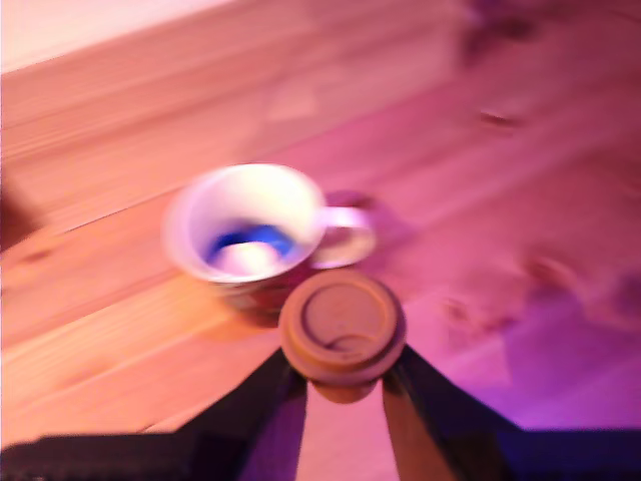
nearest pick (the table at (521, 180), the floral coffee cup at (250, 231)):
the floral coffee cup
farther object (the spot at (7, 59) | the spot at (626, 182)):
the spot at (7, 59)
far object the spot at (89, 51) vs the spot at (583, 375):
the spot at (89, 51)
the floral coffee cup at (250, 231) ↔ the spot at (312, 407) distance:
12 centimetres
distance camera to the spot at (312, 407):
28 centimetres
the spot at (584, 264) distance from viewpoint:
32 centimetres
